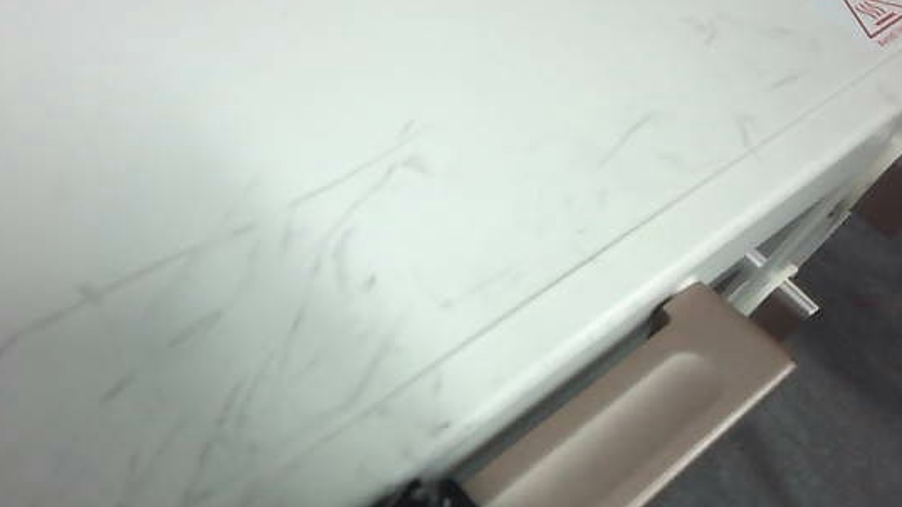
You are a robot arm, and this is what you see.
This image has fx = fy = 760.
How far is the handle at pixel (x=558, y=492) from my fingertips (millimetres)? approximately 25 millimeters
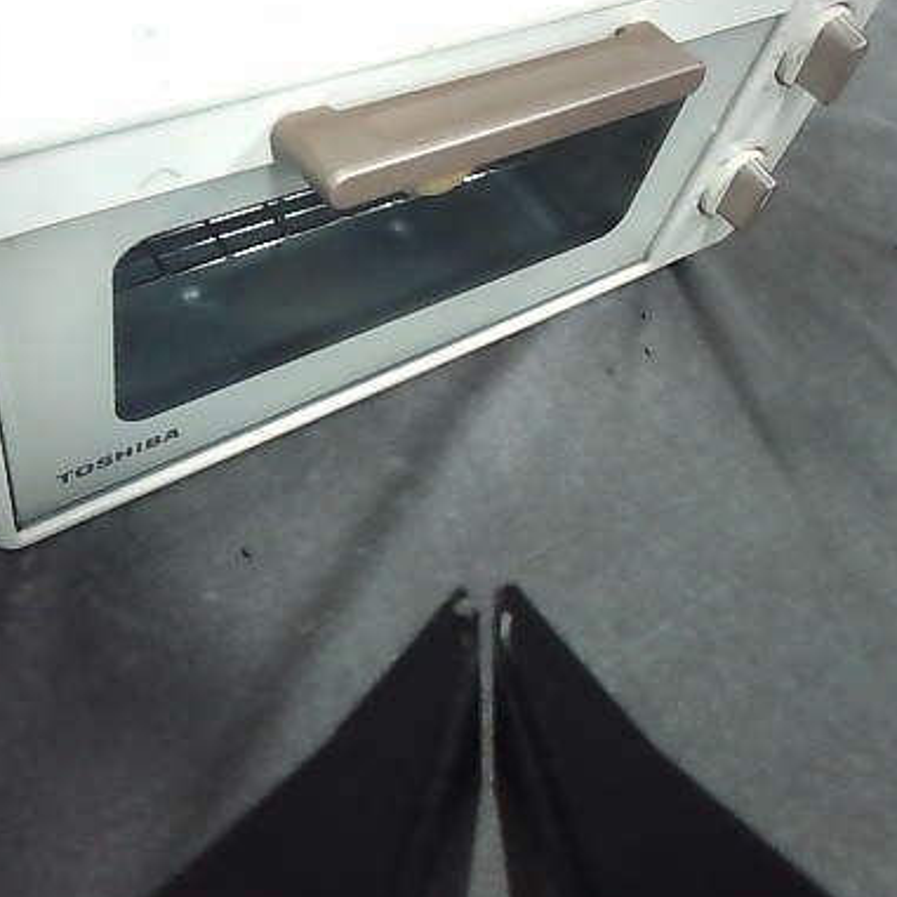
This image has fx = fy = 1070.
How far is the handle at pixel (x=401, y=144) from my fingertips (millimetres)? approximately 171 millimeters
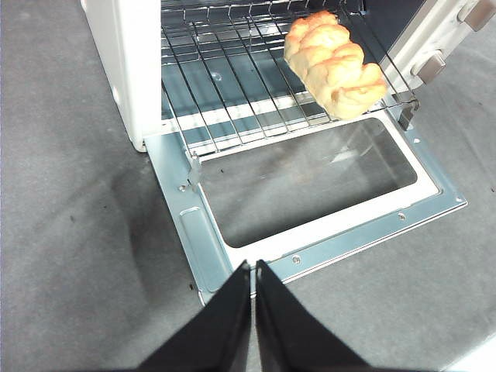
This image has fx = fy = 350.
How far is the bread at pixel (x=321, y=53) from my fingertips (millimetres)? approximately 245 millimeters
